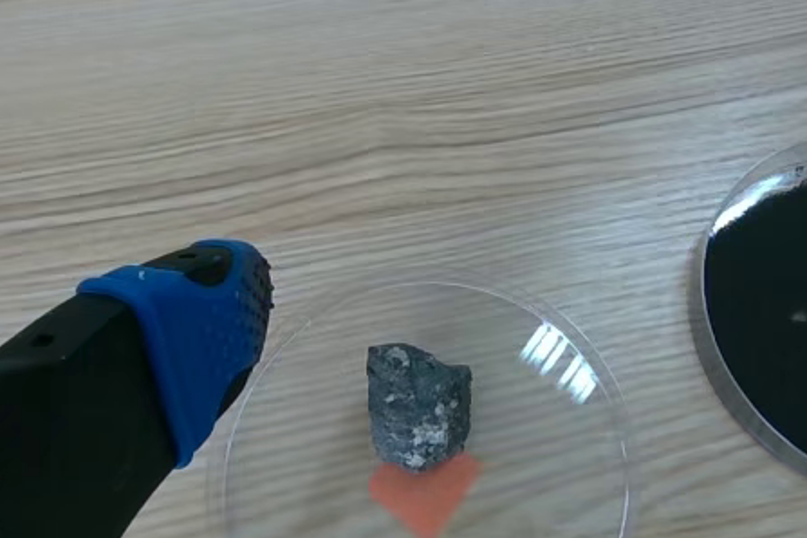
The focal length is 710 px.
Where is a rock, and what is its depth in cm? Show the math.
Pixel: (417, 394)
Edge pixels: (418, 349), (418, 470)
Size in the image = 470 - 349 = 121 px
Actual size ≈ 2.7 cm
Depth = focal length * actual size / size in the image = 710 * 2.7 / 121 = 15.8 cm
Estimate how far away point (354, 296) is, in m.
0.18
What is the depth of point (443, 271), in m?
0.18
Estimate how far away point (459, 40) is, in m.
0.21
